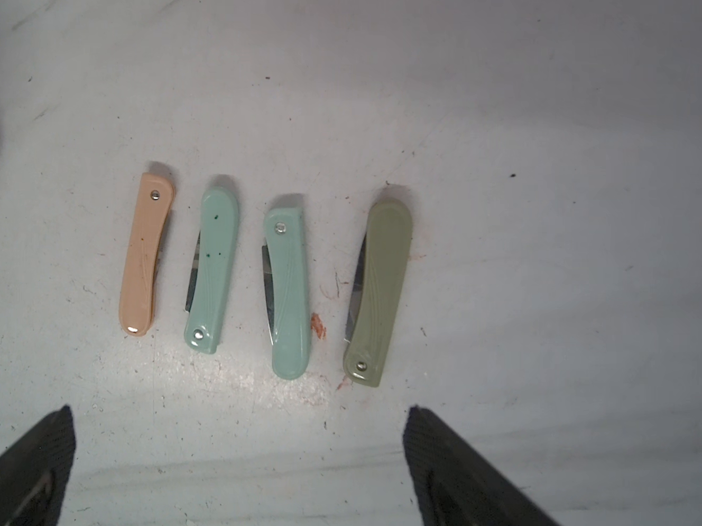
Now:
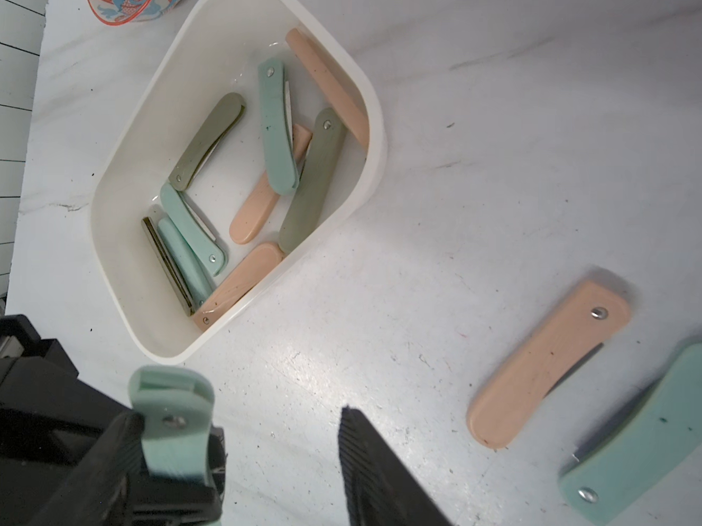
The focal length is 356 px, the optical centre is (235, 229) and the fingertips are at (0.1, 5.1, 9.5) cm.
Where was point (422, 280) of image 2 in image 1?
[60, 221]
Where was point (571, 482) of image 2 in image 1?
[189, 331]
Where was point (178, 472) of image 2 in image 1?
out of view
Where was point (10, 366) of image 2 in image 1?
out of view
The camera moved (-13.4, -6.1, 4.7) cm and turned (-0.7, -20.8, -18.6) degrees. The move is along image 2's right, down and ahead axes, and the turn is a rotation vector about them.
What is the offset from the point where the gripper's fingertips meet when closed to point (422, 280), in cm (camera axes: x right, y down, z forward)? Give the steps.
Same point in image 1: (60, 221)
Lens distortion: small
Without the rotation = (60, 221) rotated by (0.7, 20.8, 18.6) degrees = (210, 187)
Shift in x = 210 - 422 = -212 px
Pixels from centre = 210 - 235 = -25 px
Depth = (focal length * move right - pixels from centre * move ahead) / shift = (356 * (-13.4) - (-25) * 4.7) / (-212) = (-4770.4 - (-117.5)) / (-212) = -4652.9 / (-212) = 21.9 cm
Right of the camera ~ 11.5 cm
Down from the camera ~ 2.9 cm
From the fingertips = (right, down, depth) - fingertips = (11.5, 2.9, 21.9) - (0.1, 5.1, 9.5) = (11.4, -2.2, 12.4) cm
Would closing now pinch that exact spot? no
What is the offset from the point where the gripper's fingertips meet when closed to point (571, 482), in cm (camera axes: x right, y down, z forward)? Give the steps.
Same point in image 1: (189, 331)
Lens distortion: small
Without the rotation = (189, 331) rotated by (0.7, 20.8, 18.6) degrees = (288, 328)
Shift in x = 288 - 571 = -283 px
Pixels from centre = 288 - 235 = 53 px
Depth = (focal length * move right - pixels from centre * move ahead) / shift = (356 * (-13.4) - 53 * 4.7) / (-283) = (-4770.4 - 249.1) / (-283) = -5019.5 / (-283) = 17.7 cm
Right of the camera ~ 16.8 cm
Down from the camera ~ 11.8 cm
From the fingertips = (right, down, depth) - fingertips = (16.8, 11.8, 17.7) - (0.1, 5.1, 9.5) = (16.7, 6.7, 8.2) cm
Would closing now pinch that exact spot? no
